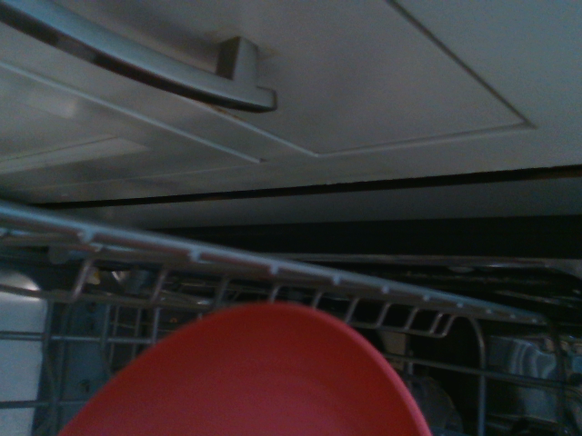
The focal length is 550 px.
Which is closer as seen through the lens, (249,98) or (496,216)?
(249,98)

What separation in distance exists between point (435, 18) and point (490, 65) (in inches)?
1.52

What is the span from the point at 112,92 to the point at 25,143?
16.0cm

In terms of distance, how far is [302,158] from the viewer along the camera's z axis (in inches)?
13.59

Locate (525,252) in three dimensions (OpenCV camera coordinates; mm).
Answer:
(142, 25, 340)

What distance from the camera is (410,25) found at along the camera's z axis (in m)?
0.182

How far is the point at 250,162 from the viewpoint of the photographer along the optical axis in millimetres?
366

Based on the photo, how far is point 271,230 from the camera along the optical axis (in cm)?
48.2

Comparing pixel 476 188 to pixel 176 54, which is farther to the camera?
pixel 476 188

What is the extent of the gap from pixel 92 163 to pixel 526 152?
0.311 metres

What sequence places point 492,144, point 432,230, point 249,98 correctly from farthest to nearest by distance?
point 432,230, point 492,144, point 249,98

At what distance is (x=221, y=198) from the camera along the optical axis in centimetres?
51.1

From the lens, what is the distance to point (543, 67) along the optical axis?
20.1 cm

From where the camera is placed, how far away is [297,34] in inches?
7.68

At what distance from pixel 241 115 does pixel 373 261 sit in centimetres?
18.5

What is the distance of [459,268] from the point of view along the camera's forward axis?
1.251 feet

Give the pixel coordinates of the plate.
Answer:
(254, 376)

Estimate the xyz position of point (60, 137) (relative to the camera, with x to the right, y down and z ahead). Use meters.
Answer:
(-0.152, -0.050, 0.365)

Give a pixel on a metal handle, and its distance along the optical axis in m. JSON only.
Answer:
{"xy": [137, 68], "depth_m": 0.167}
